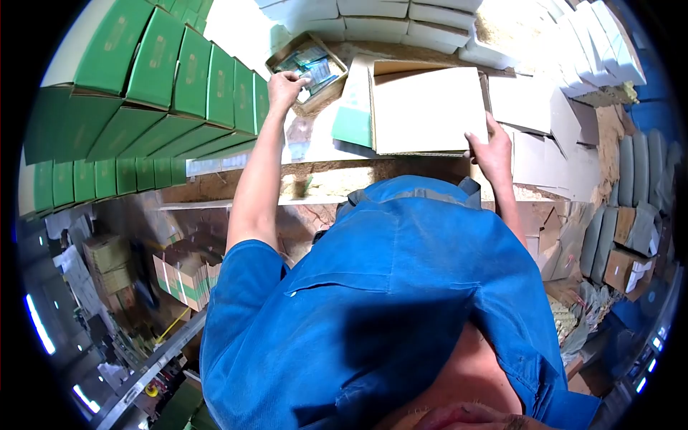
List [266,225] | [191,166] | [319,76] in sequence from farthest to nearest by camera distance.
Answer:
[191,166] > [319,76] > [266,225]

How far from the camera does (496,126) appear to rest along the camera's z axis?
0.32 metres

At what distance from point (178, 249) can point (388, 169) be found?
1.38 meters

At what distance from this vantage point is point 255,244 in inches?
10.66

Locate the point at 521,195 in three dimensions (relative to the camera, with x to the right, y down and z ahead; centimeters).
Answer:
(62.1, -6.3, 63.7)

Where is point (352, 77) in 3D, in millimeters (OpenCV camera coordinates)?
(-2, -378, 537)

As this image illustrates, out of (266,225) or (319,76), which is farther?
(319,76)

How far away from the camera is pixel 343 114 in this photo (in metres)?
0.57

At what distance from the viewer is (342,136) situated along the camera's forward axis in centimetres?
57.7

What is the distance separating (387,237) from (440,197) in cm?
13.0

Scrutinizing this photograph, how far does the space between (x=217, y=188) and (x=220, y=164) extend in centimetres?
20.5

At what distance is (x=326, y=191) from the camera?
28.87 inches

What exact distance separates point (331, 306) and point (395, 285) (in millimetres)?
53

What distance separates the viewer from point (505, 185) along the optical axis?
30.8 cm

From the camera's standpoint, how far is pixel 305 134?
643 millimetres

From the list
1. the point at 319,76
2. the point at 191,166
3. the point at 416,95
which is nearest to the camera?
the point at 416,95

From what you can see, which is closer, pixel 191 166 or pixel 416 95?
pixel 416 95

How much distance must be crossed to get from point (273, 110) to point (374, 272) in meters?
0.39

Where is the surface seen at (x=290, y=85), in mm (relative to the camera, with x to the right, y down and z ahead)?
(-139, -279, 414)

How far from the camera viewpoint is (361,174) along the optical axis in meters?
0.70

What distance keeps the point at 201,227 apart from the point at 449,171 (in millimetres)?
1706

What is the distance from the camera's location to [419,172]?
63.6 centimetres
